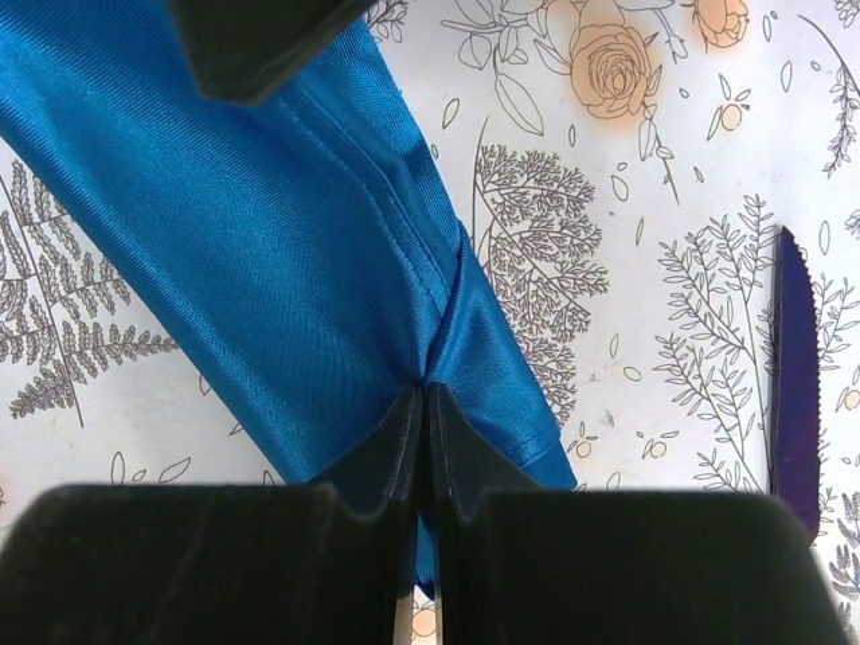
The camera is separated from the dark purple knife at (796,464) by 19.0 cm.
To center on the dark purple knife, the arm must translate right.
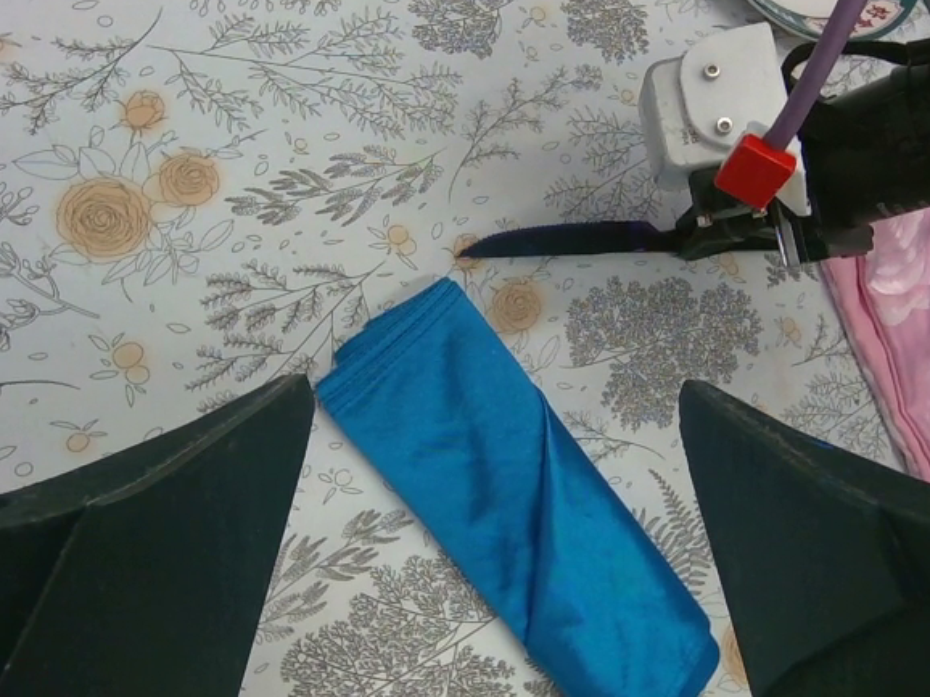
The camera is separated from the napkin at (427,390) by 30.9 cm.
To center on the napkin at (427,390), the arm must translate left.
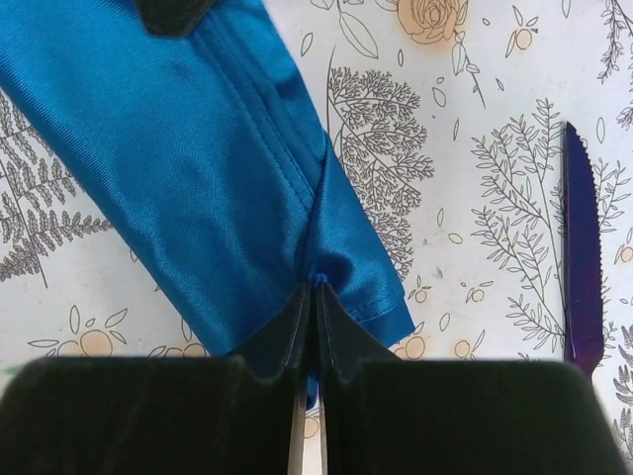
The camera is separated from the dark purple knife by 18.1 cm.
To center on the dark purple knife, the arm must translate right.
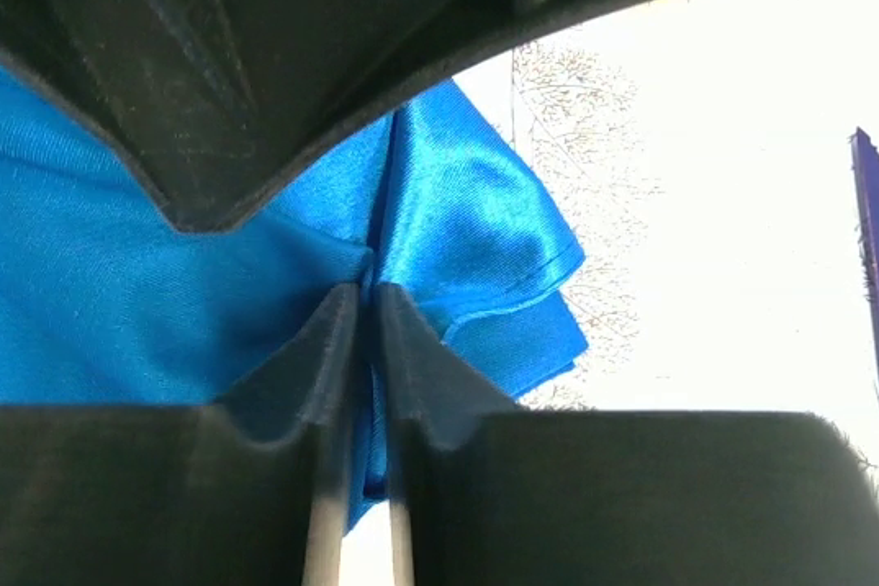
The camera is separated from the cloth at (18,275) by 14.1 cm.
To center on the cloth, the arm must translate left.
